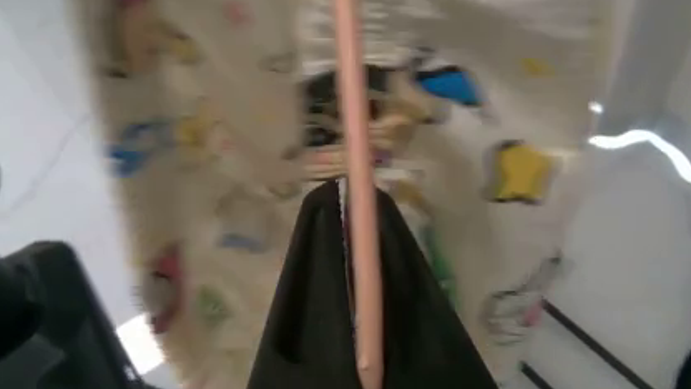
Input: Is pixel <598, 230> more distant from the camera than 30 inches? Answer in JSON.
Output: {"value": true}
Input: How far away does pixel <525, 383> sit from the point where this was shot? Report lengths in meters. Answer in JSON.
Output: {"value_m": 1.120}
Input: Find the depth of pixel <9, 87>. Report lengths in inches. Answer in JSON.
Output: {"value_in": 77.7}
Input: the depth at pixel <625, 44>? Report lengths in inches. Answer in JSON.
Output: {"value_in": 50.6}
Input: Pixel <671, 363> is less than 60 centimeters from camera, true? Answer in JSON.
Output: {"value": false}
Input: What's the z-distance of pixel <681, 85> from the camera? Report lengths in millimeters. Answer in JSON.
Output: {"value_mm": 1301}
